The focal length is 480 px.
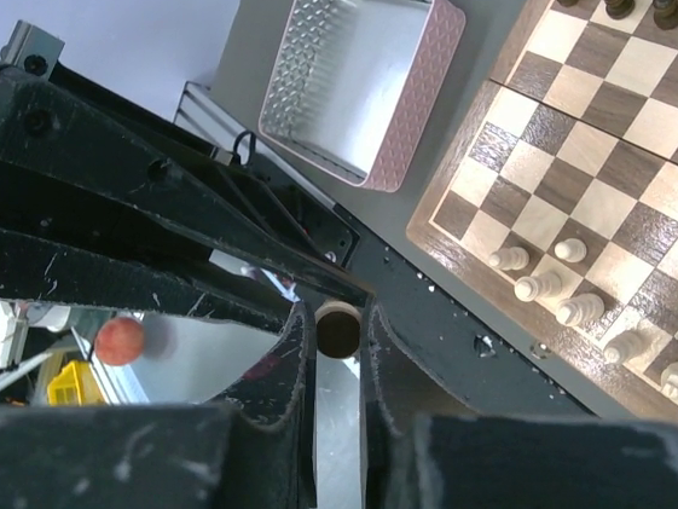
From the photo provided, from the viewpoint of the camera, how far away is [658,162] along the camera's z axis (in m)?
0.280

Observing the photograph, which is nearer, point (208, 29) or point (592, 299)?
point (592, 299)

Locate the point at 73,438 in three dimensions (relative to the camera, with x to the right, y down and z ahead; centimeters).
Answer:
(-1.8, 1.3, 3.3)

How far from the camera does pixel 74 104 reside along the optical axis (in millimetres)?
124

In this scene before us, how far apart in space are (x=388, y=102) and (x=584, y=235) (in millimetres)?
225

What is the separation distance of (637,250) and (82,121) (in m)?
0.305

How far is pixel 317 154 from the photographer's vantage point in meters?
0.515

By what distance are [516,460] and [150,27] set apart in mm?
715

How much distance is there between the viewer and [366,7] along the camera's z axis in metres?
0.475

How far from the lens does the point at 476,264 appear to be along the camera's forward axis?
0.365 m

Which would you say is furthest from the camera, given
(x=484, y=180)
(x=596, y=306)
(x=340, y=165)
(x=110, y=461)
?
(x=340, y=165)

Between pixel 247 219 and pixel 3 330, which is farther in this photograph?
pixel 3 330

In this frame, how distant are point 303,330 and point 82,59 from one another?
24.93 inches

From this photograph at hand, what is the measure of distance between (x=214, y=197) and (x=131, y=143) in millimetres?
27

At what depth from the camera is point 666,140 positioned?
0.910 feet

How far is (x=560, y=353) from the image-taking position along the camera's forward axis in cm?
32.4

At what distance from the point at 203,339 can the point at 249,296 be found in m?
0.542

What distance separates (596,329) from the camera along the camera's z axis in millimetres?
306

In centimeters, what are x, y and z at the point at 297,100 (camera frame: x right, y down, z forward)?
(-4.6, -17.2, 52.9)

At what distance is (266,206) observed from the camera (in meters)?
0.194

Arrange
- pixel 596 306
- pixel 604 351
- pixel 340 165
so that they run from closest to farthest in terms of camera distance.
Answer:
1. pixel 604 351
2. pixel 596 306
3. pixel 340 165

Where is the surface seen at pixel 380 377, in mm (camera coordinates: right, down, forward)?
(8, 23, 88)

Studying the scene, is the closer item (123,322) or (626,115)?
(626,115)
